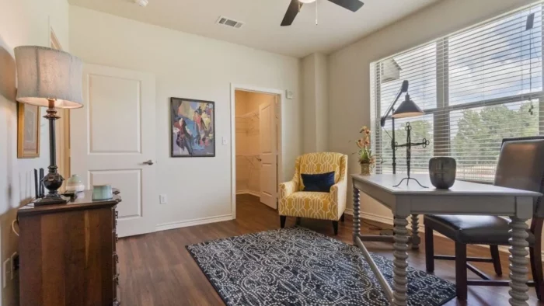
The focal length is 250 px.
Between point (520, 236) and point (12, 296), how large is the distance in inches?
105

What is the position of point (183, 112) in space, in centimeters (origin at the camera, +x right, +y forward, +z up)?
(-120, 337, 55)

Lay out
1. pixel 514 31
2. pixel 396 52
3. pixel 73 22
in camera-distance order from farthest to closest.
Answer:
pixel 396 52, pixel 73 22, pixel 514 31

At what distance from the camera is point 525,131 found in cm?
226

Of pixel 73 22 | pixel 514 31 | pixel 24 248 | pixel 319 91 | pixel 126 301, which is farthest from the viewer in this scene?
pixel 319 91

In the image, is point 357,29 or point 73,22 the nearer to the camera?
point 73,22

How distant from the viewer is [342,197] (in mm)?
3160

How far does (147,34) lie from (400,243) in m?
3.55

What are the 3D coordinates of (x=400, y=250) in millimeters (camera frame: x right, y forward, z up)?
(707, 1367, -536)

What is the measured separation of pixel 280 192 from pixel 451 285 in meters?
1.93

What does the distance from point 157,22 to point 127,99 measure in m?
1.07

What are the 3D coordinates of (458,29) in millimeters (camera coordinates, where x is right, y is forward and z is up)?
(1995, 2664, 1328)

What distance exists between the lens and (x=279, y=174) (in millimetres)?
4312

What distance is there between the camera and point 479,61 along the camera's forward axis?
101 inches

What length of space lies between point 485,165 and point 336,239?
66.4 inches

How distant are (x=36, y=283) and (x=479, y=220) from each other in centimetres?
261

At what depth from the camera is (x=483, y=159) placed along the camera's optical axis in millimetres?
2518

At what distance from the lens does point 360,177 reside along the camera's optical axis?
2.21 metres

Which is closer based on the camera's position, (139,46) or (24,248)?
(24,248)

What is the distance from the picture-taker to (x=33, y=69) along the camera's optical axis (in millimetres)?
1286

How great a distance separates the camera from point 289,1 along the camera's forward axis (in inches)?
107

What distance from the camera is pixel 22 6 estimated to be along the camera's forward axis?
1.50 metres

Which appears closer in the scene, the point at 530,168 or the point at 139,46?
the point at 530,168
